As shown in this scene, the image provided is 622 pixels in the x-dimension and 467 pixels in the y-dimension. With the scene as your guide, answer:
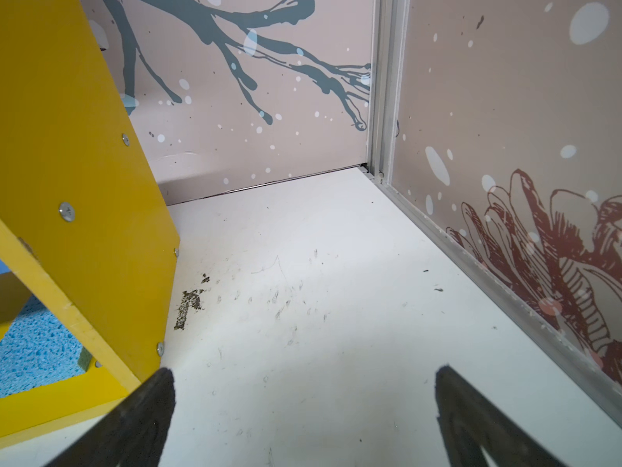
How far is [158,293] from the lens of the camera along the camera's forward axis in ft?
0.816

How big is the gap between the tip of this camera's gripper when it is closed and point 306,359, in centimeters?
13.2

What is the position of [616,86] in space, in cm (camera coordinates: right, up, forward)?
(21.0, 9.5, 18.3)

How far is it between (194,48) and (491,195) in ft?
1.424

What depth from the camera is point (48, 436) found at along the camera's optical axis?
0.186 m

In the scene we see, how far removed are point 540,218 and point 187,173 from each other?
0.489m

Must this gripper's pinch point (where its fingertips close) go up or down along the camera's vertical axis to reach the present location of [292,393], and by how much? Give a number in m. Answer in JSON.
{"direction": "down", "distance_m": 0.063}

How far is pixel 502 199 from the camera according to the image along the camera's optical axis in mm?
289

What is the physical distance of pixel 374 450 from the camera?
6.72 inches

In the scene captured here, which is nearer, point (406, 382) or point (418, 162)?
point (406, 382)

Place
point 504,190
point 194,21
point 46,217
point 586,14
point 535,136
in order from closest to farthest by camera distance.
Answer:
point 46,217, point 586,14, point 535,136, point 504,190, point 194,21

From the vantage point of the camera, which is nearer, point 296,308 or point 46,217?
point 46,217

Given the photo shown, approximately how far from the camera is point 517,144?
0.850ft

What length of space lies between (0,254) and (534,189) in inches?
14.96

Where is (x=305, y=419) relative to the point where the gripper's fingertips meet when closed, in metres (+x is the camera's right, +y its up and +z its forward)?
(-0.001, -0.073, 0.091)

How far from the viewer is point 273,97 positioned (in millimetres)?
432

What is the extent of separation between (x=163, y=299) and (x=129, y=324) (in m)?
0.070

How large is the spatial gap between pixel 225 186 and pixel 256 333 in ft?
1.035

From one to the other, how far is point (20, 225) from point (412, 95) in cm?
44.3

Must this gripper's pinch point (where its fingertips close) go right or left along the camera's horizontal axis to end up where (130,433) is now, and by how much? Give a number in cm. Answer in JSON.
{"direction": "left", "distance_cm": 4.6}

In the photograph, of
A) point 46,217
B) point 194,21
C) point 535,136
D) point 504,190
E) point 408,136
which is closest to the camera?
point 46,217

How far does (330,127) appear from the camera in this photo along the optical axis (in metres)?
0.479

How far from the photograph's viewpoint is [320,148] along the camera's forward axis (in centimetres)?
49.4

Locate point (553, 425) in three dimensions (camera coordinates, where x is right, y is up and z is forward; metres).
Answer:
(0.157, -0.116, 0.175)

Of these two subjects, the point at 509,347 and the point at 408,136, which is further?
the point at 408,136

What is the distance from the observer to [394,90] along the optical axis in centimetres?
42.8

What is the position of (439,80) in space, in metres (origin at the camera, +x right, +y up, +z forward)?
(0.164, 0.184, 0.337)
